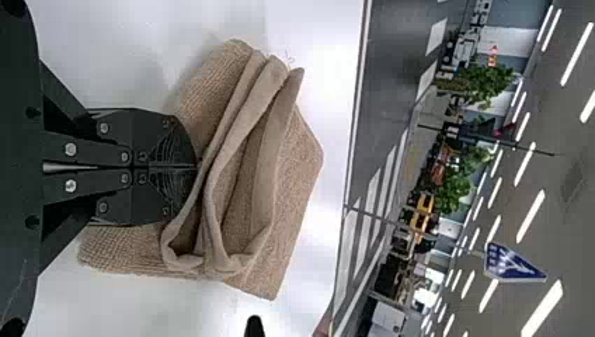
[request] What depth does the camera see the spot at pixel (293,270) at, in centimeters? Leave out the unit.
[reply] 52
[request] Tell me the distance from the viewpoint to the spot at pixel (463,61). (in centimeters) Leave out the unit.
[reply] 824
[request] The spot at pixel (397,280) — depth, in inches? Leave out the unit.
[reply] 345
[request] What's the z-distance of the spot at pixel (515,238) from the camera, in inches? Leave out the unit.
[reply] 254
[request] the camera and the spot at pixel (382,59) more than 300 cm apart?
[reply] Yes.
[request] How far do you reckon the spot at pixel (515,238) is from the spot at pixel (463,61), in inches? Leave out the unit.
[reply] 188
